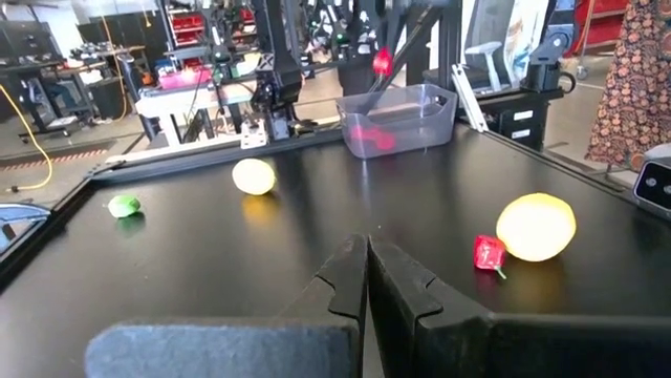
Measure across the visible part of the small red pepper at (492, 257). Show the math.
Real size ≈ 2.4 cm
Endpoints: (474, 257), (503, 257)
Apparent size = 503 − 474 = 29 px
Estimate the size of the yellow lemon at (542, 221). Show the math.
Real size ≈ 6.3 cm
Endpoints: (506, 248), (567, 204)
Apparent size = √((567 − 506)² + (248 − 204)²) = 75 px
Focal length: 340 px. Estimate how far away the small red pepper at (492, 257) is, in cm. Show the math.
Distance from the camera = focal length × real size / apparent size = 340 × 2.4 / 29 = 28.1 cm
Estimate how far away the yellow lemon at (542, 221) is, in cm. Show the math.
Distance from the camera = focal length × real size / apparent size = 340 × 6.3 / 75 = 28.6 cm
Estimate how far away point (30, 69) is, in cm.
381.1
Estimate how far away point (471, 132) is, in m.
0.630
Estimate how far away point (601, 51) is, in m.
3.818
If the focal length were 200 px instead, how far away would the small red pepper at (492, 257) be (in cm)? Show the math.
Distance from the camera = focal length × real size / apparent size = 200 × 2.4 / 29 = 16.6 cm
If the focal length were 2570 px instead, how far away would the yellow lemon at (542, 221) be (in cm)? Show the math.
Distance from the camera = focal length × real size / apparent size = 2570 × 6.3 / 75 = 215.9 cm
